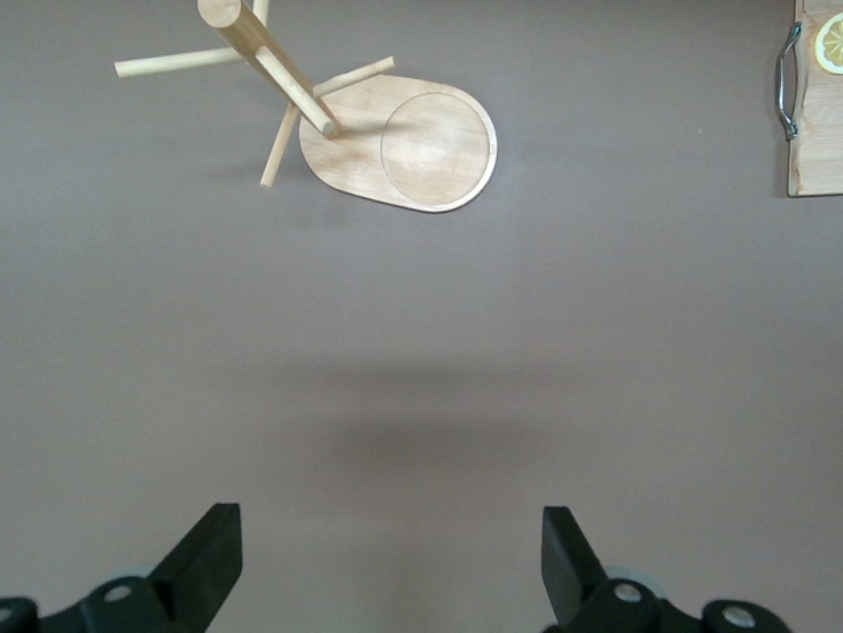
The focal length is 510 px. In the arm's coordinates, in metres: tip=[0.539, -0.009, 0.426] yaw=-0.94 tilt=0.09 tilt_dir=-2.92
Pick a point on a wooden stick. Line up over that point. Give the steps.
Wooden stick: at (220, 56)
Going straight down, the gripper lands at: (429, 312)
Gap right in the picture ≈ -0.130 m
Gap up in the picture ≈ 0.209 m
Picture right, in the arm's axes = (cos(yaw), sin(yaw)) = (cos(-0.94), sin(-0.94)) = (0.590, -0.808)
Picture up, in the arm's axes = (-sin(yaw), cos(yaw)) = (0.808, 0.590)
Move = gap right × picture right + gap up × picture up = -0.130 × (0.590, -0.808) + 0.209 × (0.808, 0.590) = (0.092, 0.228) m
Target = tip + move = (0.539, -0.009) + (0.092, 0.228) = (0.631, 0.219) m
Length of the move = √(0.092² + 0.228²) = 0.246 m
Lined up before the move (within 0.02 m)? 0.246 ≥ 0.02, so no
